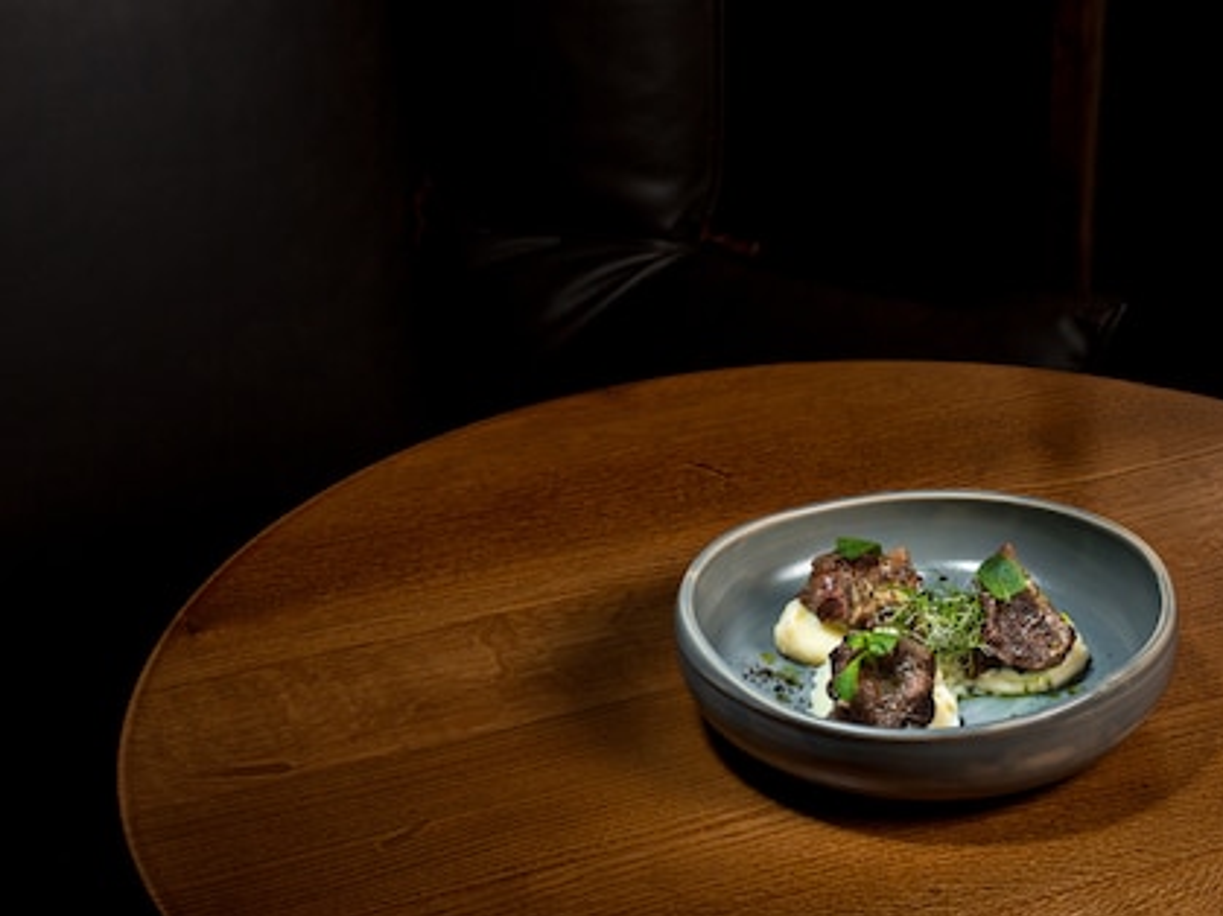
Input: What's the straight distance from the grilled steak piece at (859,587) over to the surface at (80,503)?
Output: 0.60 meters
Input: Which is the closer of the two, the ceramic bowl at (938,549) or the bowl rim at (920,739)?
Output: The bowl rim
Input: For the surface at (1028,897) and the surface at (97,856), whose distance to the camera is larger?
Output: The surface at (97,856)
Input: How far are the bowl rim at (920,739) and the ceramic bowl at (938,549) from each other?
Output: 0.22 meters
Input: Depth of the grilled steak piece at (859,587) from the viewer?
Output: 1.17 meters
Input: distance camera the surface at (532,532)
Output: 1.30 meters
